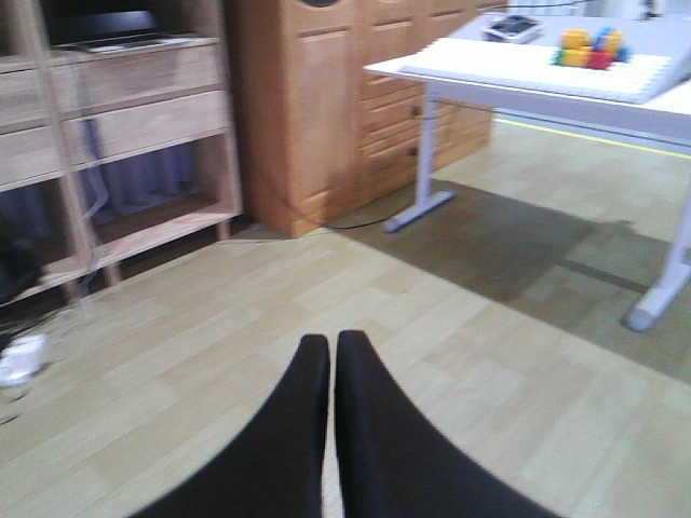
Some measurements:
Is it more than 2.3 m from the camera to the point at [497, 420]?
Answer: nope
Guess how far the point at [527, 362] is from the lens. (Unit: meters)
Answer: 1.48 m
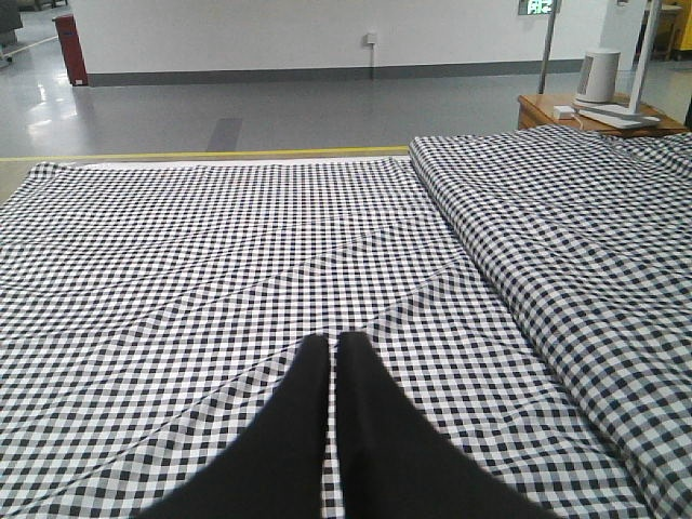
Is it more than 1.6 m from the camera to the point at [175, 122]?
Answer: yep
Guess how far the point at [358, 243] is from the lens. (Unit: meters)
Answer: 1.07 m
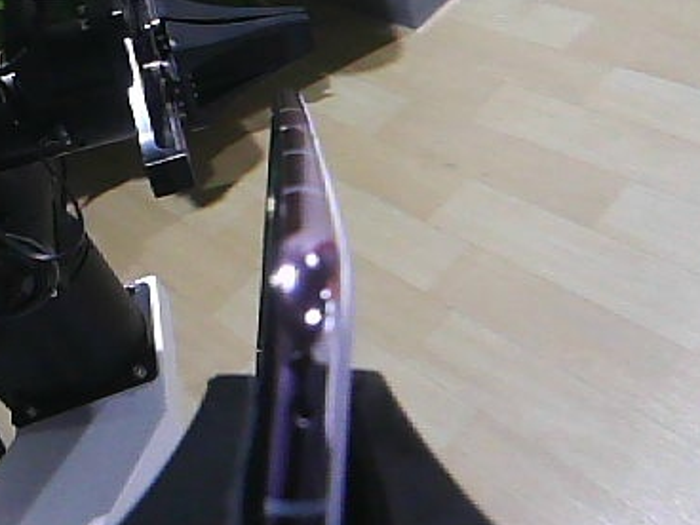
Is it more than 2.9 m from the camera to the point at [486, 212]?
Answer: nope
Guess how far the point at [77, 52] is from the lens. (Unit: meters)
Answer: 0.43 m
